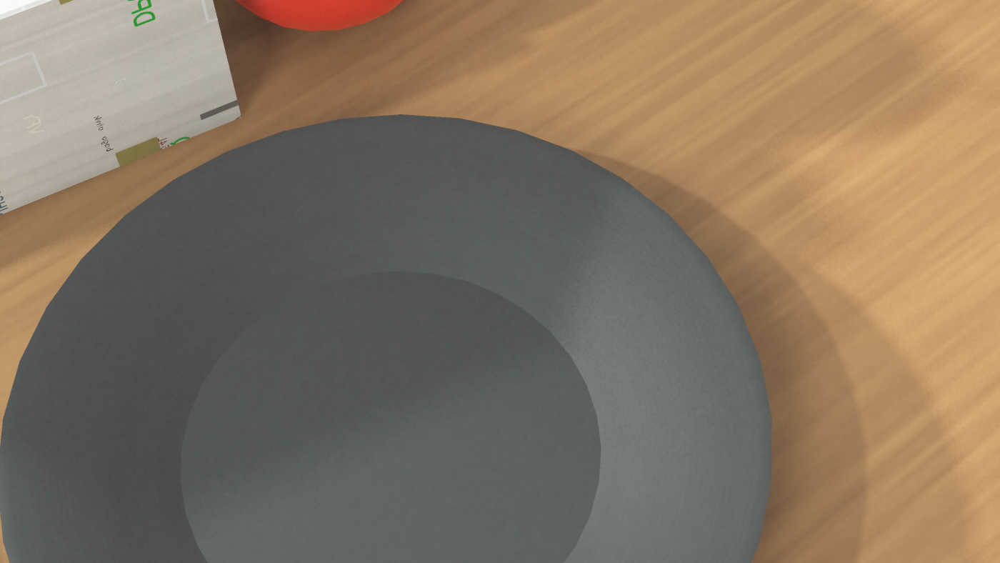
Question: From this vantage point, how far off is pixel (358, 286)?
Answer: Around 392 mm.

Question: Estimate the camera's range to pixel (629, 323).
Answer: Around 377 mm.

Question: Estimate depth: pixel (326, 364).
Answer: Around 380 mm.

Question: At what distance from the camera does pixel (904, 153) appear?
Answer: Around 417 mm.

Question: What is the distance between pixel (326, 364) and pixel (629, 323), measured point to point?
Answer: Around 74 mm.

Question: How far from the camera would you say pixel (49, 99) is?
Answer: Around 385 mm.

